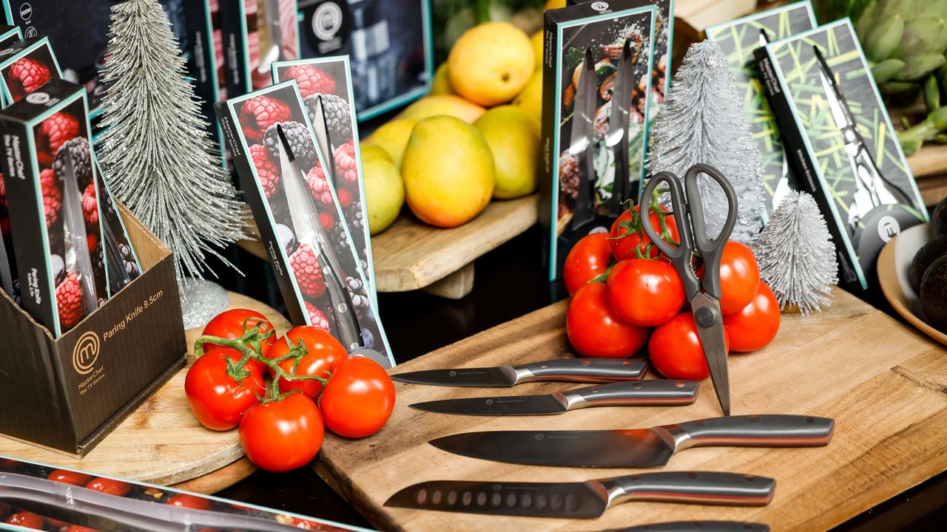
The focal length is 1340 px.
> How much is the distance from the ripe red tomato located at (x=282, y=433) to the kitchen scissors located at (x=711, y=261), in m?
0.353
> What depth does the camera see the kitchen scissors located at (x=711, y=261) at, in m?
1.042
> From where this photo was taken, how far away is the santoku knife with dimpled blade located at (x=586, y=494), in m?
0.966
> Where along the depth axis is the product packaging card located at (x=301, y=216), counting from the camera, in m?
1.111
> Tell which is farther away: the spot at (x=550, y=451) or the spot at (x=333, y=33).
spot at (x=333, y=33)
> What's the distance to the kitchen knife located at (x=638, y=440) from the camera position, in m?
1.017
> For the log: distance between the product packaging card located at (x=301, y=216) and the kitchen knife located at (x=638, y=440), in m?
0.331
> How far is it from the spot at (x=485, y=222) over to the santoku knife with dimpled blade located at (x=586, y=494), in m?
0.385
